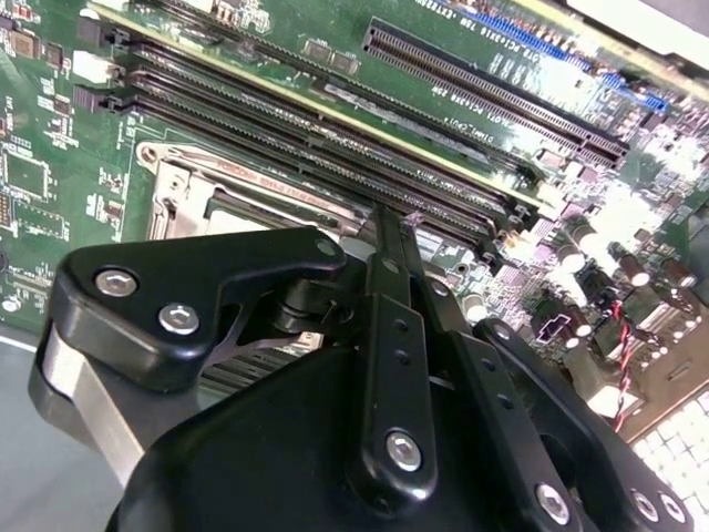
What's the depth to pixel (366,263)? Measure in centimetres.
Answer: Its depth is about 12.3 centimetres.
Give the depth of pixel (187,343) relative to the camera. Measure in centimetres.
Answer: 6.9 centimetres, roughly.
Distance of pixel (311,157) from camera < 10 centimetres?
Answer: no
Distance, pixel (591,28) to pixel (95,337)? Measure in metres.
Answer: I get 0.093 metres.
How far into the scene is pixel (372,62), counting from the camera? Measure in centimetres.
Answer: Estimated at 13.7 centimetres.
